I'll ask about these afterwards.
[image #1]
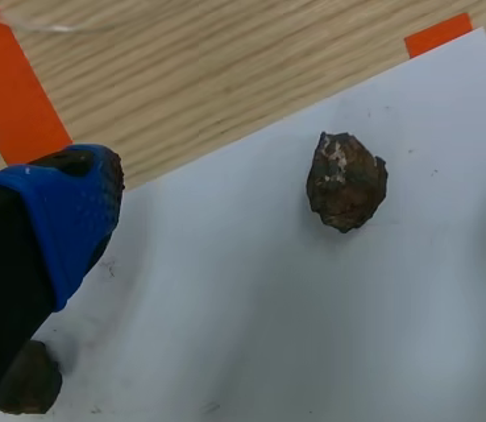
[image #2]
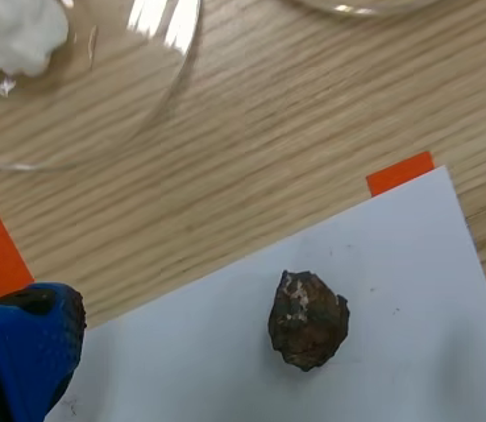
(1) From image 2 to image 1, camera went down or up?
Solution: down
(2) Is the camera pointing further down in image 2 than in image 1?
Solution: no
